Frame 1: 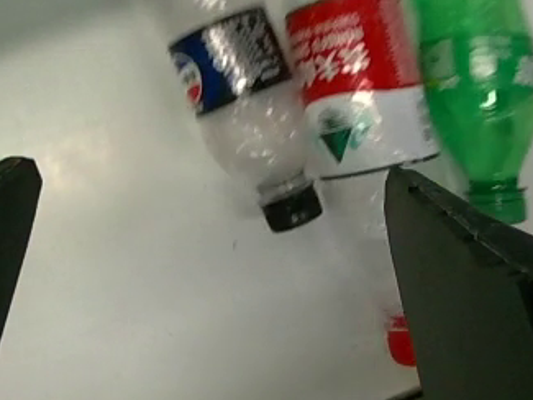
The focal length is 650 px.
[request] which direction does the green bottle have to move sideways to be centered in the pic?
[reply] left
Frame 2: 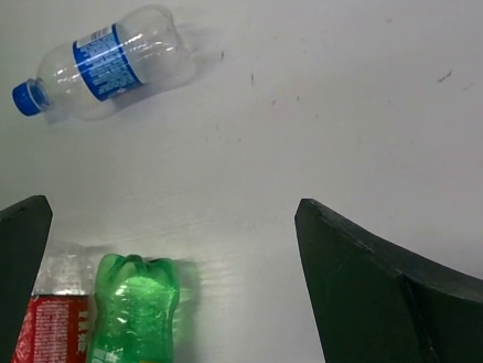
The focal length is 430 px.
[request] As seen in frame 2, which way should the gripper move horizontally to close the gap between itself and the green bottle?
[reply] left
